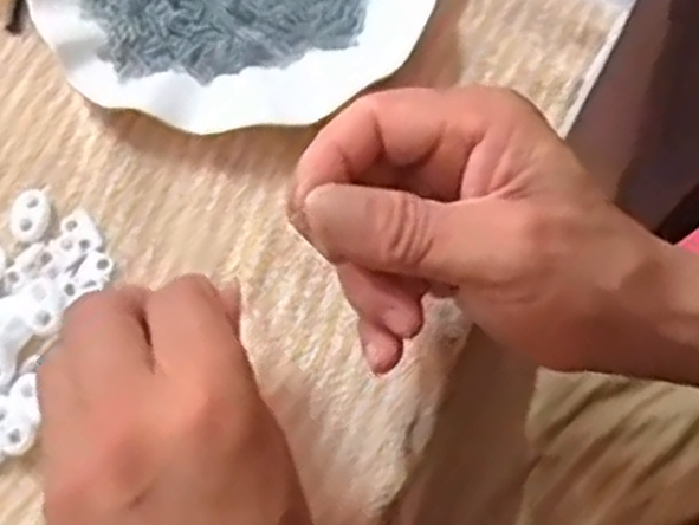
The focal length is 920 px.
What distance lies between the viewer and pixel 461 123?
28.2cm

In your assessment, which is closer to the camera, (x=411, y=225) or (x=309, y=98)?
(x=411, y=225)

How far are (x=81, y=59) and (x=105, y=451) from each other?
0.637 feet

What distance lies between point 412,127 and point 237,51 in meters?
0.15

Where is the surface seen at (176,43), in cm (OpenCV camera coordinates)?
(-7.6, -9.7, 39.6)

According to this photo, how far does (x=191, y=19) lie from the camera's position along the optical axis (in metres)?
0.40

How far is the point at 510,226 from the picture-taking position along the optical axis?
265 millimetres

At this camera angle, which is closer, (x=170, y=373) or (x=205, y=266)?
(x=170, y=373)

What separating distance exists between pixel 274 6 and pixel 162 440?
234mm

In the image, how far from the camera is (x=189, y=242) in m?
0.38

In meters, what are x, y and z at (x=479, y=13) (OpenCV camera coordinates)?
(0.061, -0.117, 0.428)

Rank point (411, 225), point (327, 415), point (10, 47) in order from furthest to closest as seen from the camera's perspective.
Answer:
1. point (10, 47)
2. point (327, 415)
3. point (411, 225)

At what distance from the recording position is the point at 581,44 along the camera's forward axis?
0.43 meters

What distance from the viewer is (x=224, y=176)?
38.8 centimetres

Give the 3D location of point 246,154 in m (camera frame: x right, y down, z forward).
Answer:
(-0.044, -0.046, 0.389)

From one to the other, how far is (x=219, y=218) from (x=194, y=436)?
152mm

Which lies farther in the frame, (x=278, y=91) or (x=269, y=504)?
(x=278, y=91)

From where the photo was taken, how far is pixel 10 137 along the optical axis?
1.281 feet

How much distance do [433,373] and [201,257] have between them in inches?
4.11

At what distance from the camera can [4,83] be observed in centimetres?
39.9

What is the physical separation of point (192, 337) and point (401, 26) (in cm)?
19.5

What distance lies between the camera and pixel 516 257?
0.26 meters

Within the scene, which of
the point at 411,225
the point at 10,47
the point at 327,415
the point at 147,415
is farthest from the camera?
the point at 10,47
